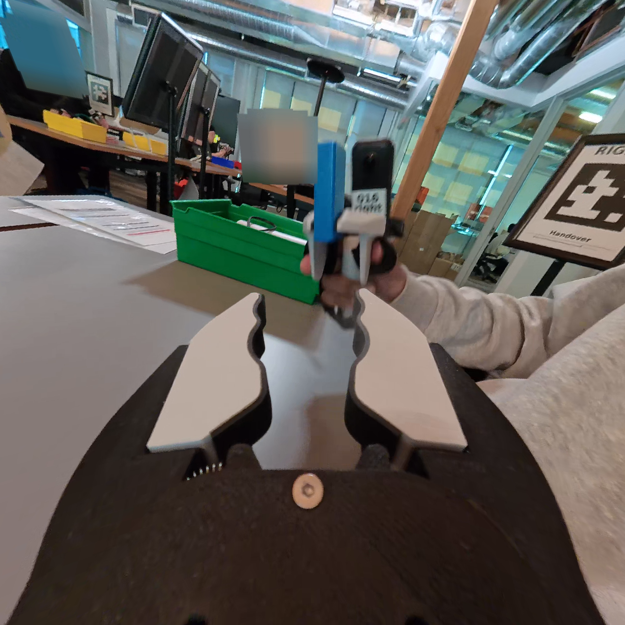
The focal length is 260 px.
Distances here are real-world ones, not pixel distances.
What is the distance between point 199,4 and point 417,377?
6464 millimetres

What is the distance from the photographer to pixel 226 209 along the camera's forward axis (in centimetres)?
61.0

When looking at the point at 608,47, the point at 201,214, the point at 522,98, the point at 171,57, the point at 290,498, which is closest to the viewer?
the point at 290,498

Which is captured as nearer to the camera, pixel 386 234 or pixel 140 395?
pixel 140 395

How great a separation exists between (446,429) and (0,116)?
1.697 ft

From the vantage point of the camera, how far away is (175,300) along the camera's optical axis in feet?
1.197

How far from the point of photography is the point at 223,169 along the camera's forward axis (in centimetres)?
360.9

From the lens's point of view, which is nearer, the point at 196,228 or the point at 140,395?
the point at 140,395

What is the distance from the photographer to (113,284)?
359 mm

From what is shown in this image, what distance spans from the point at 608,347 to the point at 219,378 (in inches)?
12.34

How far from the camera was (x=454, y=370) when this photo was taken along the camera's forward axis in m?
0.081

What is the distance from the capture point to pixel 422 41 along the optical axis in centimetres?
321.2

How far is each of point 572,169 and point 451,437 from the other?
37.54 inches

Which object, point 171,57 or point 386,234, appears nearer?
point 386,234

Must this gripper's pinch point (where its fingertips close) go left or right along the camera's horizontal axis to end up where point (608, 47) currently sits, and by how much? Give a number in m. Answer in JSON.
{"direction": "right", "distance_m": 2.628}

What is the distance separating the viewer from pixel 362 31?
138.54 inches

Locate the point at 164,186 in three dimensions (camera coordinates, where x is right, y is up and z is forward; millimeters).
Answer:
(-1663, 1411, 2940)

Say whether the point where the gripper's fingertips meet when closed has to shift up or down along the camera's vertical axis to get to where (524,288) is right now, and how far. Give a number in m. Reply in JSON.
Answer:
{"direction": "up", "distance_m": 0.225}

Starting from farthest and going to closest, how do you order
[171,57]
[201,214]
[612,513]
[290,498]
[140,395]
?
[171,57] → [201,214] → [612,513] → [140,395] → [290,498]

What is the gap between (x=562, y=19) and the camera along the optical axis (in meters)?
2.240

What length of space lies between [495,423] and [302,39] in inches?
232.11

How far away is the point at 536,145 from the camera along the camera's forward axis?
9.759 feet

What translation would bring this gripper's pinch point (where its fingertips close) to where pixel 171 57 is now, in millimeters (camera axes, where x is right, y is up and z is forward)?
(-474, 852, 740)

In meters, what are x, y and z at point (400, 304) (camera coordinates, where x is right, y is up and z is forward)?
(0.124, 0.011, 0.370)

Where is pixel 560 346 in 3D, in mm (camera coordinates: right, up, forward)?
(320, -44, 339)

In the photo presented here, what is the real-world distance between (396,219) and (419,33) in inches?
185.58

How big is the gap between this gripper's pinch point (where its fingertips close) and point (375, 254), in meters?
0.115
